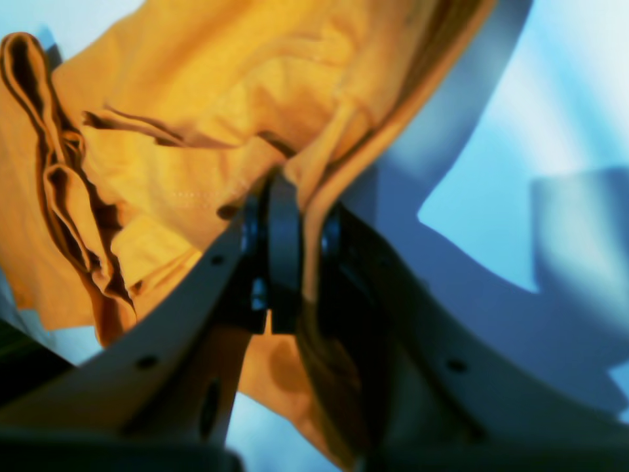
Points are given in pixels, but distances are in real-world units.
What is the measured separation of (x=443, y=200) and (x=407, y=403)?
64mm

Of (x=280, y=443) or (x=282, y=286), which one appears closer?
(x=282, y=286)

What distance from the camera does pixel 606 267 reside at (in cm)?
9.0

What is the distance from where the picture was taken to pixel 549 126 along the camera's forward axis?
3.49 inches

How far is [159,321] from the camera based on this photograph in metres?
0.066

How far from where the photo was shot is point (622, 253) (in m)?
0.087

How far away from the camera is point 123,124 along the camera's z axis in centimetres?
16.0

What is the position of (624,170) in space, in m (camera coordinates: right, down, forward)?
(0.070, -0.015, 0.083)

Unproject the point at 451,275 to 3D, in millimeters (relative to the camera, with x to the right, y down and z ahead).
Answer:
(42, 12, 112)

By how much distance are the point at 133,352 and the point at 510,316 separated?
0.098 metres

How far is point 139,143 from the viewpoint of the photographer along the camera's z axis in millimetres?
155

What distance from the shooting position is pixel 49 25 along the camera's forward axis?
20.4 centimetres

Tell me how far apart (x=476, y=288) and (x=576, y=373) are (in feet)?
0.108

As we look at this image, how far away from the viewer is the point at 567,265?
9.4 centimetres

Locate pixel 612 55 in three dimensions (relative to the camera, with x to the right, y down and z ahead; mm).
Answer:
(64, -39, 79)

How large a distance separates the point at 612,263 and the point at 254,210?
0.090 meters

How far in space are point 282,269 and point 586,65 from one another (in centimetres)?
8.4

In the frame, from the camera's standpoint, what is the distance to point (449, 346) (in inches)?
2.43

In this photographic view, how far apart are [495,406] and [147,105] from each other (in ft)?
0.527

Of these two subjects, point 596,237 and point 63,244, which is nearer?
point 596,237

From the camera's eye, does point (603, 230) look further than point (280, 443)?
No
